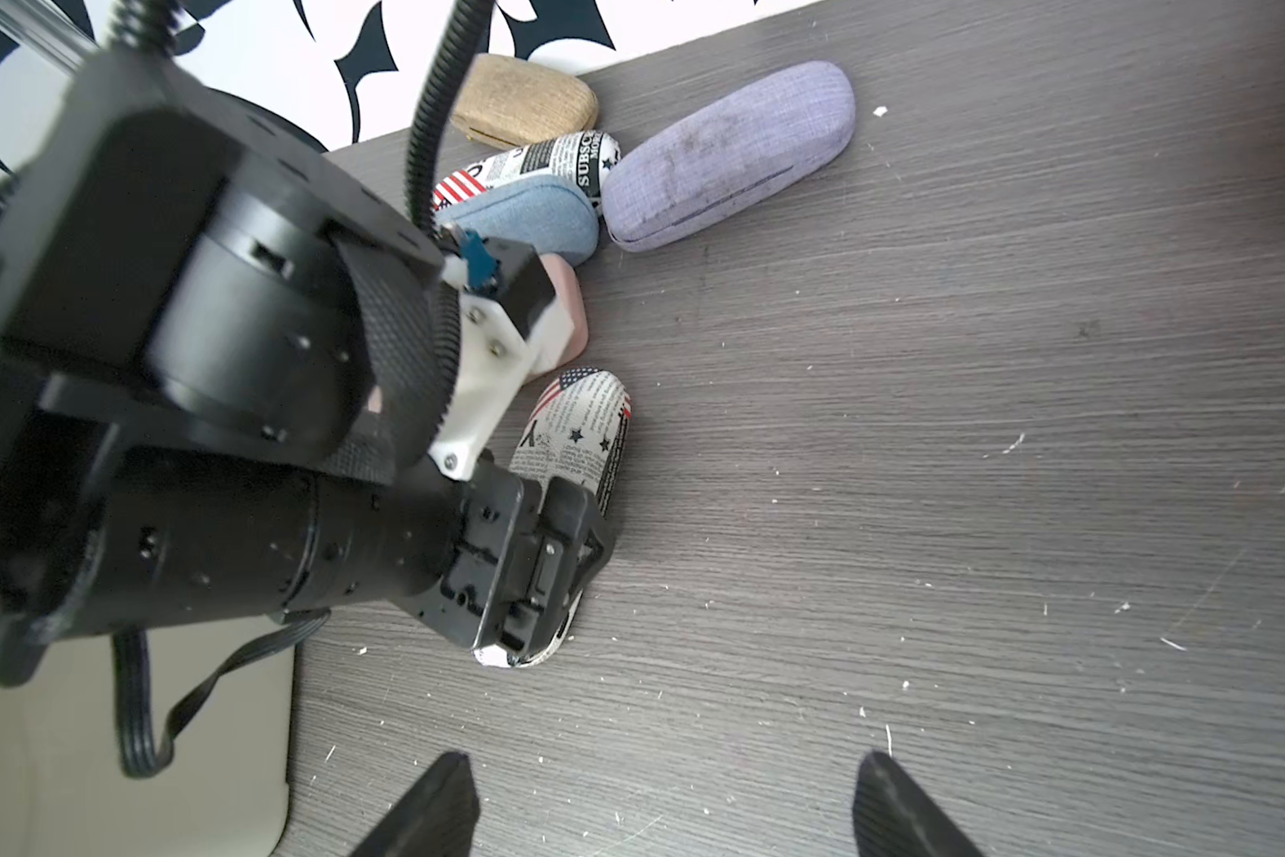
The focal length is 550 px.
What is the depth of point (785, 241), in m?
0.330
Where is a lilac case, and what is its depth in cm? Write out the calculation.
Location: (746, 145)
Edges: (604, 218), (852, 93)
Size in the image = sqrt((852 - 604)**2 + (218 - 93)**2) = 278 px
True size ~ 15.8 cm
Depth = focal length * true size / size in the image = 550 * 15.8 / 278 = 31.3 cm
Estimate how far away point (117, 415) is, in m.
0.106
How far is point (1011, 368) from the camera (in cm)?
25.8
